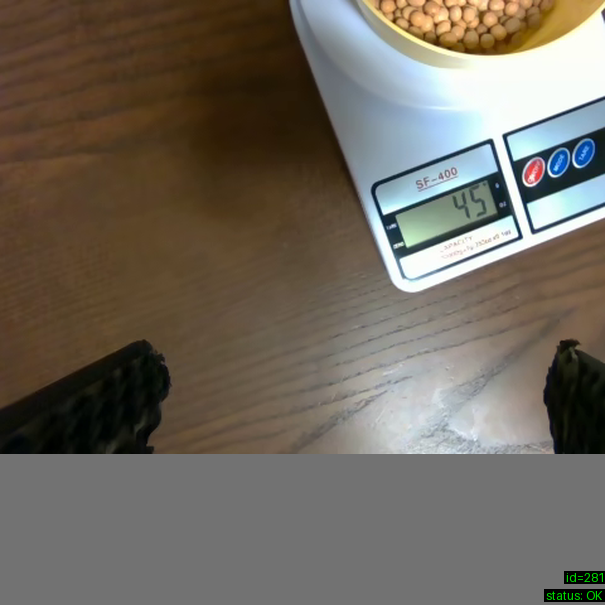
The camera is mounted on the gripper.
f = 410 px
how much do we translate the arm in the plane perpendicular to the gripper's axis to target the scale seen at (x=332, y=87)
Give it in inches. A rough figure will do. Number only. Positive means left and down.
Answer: [+1, -2]
